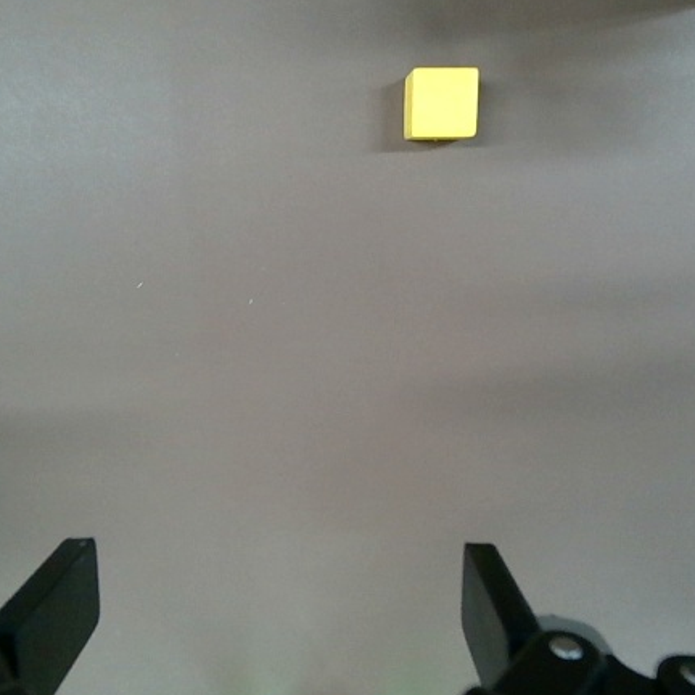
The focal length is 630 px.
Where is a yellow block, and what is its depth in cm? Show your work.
Position in the image: (443, 103)
Edges: (440, 66), (440, 140)
Size in pixels = 140 - 66 = 74 px
Physical size ≈ 5.4 cm
Distance from the camera = focal length · physical size / size in pixels = 630 · 5.4 / 74 = 46.0 cm
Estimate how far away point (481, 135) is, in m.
0.522
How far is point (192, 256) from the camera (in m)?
0.547
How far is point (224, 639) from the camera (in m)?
0.639
